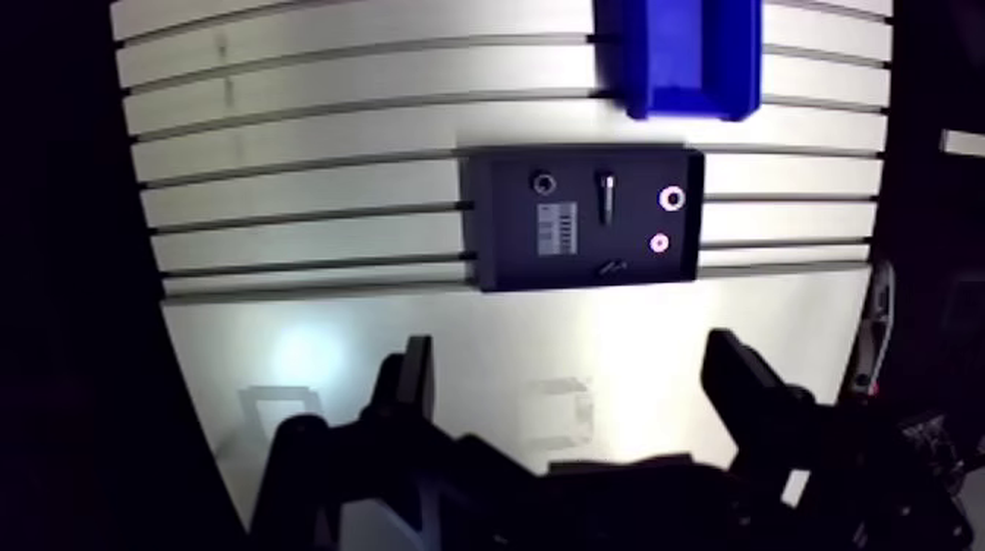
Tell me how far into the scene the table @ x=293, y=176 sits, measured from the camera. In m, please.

Around 0.503 m

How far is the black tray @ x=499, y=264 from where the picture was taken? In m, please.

Around 0.531 m

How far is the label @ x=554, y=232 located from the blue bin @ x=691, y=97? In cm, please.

Around 17.9 cm

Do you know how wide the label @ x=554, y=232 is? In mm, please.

Around 37 mm

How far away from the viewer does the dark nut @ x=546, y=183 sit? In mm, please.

Around 496 mm

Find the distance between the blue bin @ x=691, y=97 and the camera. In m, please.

Around 0.456 m

